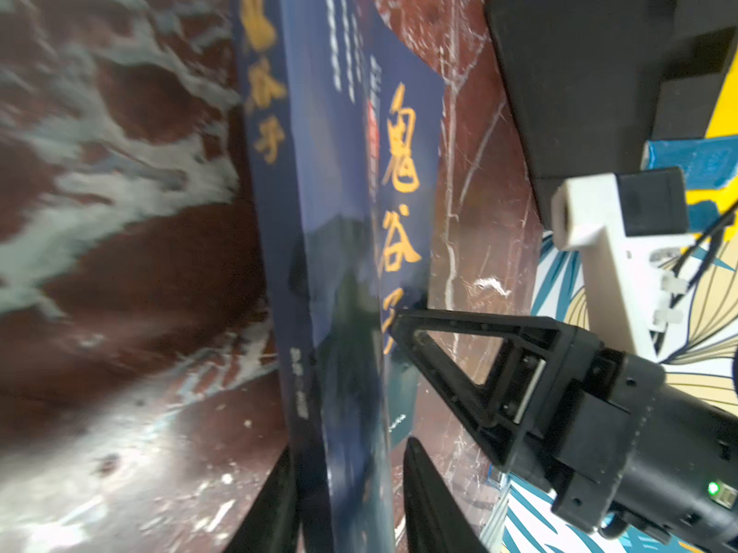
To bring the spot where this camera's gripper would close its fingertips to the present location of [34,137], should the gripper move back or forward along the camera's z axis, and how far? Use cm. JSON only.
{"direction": "back", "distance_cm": 2.6}

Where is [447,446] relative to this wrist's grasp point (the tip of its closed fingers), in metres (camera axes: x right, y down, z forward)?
(0.082, 0.109, 0.219)

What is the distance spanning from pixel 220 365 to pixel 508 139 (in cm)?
31.6

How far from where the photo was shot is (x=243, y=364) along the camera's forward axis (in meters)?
0.122

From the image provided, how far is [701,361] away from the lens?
435mm

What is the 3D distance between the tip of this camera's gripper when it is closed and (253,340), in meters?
0.057

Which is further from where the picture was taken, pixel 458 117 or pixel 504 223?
pixel 504 223

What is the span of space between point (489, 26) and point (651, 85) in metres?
0.118

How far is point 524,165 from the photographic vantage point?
0.358 m

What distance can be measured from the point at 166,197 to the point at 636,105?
31.6 centimetres

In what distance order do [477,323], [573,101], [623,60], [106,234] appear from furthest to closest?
1. [573,101]
2. [623,60]
3. [477,323]
4. [106,234]

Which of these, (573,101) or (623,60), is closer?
(623,60)

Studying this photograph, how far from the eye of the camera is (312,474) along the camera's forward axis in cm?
6.8

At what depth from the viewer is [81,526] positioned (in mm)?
88

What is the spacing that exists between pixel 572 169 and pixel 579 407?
0.948ft

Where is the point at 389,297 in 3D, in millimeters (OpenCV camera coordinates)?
(11, 10, 168)

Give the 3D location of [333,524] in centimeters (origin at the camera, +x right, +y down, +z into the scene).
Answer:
(-0.8, 5.4, 7.2)

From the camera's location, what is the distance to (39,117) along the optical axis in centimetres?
6.9

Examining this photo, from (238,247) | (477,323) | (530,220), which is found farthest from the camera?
(530,220)

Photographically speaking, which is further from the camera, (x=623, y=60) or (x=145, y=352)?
(x=623, y=60)

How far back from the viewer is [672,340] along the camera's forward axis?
1.483 feet

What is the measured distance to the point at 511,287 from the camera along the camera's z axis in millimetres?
402

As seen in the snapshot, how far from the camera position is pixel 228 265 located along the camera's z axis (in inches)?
4.36

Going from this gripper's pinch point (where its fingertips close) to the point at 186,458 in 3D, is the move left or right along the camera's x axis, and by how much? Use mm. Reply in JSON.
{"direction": "left", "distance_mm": 62}

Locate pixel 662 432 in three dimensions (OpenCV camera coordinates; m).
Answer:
(0.121, 0.061, 0.135)

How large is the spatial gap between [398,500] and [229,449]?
17.7 cm

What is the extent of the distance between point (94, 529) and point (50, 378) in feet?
0.163
